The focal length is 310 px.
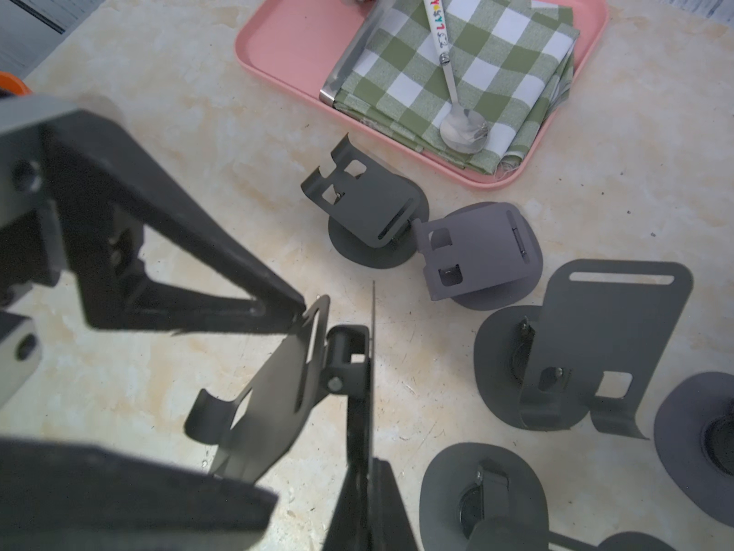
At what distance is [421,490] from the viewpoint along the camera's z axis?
20.3 cm

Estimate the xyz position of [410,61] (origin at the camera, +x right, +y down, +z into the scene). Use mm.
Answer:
(39, -176, 284)

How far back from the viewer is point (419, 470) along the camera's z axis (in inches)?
8.16

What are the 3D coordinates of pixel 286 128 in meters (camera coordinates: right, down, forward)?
(-0.077, -0.129, 0.303)

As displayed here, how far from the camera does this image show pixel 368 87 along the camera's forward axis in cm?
27.9

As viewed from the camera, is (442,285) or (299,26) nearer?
(442,285)

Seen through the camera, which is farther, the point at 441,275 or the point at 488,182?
the point at 488,182

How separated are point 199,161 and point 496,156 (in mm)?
271

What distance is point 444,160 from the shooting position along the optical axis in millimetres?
270

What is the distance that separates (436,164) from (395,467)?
0.22 meters

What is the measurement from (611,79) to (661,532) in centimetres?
32.5

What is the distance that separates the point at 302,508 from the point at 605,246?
0.29 meters

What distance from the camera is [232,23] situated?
35.2cm

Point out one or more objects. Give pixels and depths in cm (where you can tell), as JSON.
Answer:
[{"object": "phone stand", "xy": [270, 396]}, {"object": "pink tray", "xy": [289, 47], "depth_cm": 32.9}, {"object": "spoon", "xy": [461, 124], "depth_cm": 25.7}, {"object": "checked cloth", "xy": [461, 70], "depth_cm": 28.1}]

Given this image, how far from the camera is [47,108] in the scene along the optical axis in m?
0.07

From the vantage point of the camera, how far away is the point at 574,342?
145mm

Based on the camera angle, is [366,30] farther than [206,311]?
Yes

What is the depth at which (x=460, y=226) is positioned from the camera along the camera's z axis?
9.31 inches
